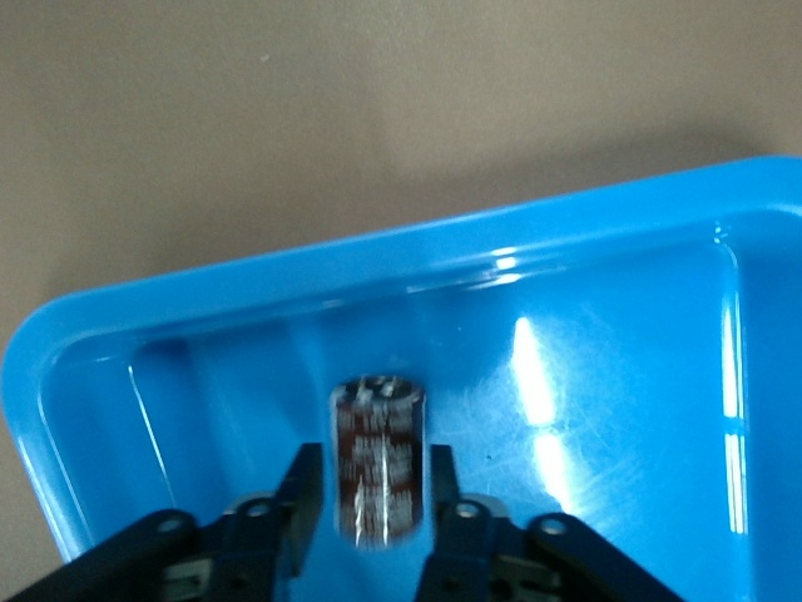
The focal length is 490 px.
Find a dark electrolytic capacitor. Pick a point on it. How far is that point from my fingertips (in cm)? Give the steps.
Where the fingertips would meet: at (374, 490), depth: about 16.4 cm
Dark electrolytic capacitor: at (377, 458), depth: about 13.3 cm
Forward = object depth - fingertip depth = 13.3 - 16.4 = -3.1 cm
Right of the fingertips: about 0.3 cm
Down from the fingertips: about -2.1 cm
Total distance = sqrt(forward^2 + right^2 + down^2) = sqrt((-3.1)^2 + 0.3^2 + (-2.1)^2) = 3.8 cm
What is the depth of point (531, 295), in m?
0.16
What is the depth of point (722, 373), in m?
0.17
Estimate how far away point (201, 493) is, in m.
0.18
